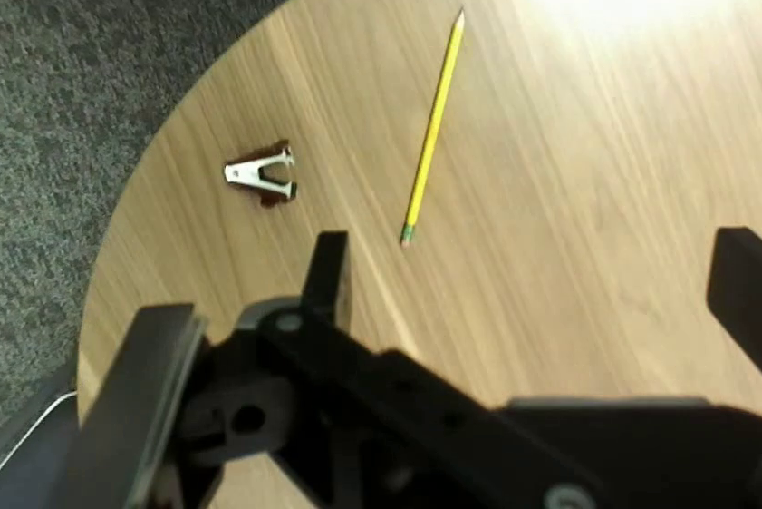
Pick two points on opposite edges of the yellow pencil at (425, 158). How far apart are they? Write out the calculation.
Real size ≈ 18.7 cm
Edges: (404, 246), (462, 10)
Apparent size = √((462 − 404)² + (246 − 10)²) = 243 px
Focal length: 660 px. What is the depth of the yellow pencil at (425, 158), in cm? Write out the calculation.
Distance from the camera = focal length × real size / apparent size = 660 × 18.7 / 243 = 50.8 cm
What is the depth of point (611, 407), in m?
0.097
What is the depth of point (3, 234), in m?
1.320
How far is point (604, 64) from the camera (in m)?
0.486
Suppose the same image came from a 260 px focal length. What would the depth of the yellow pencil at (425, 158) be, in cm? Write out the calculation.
Distance from the camera = focal length × real size / apparent size = 260 × 18.7 / 243 = 20.0 cm
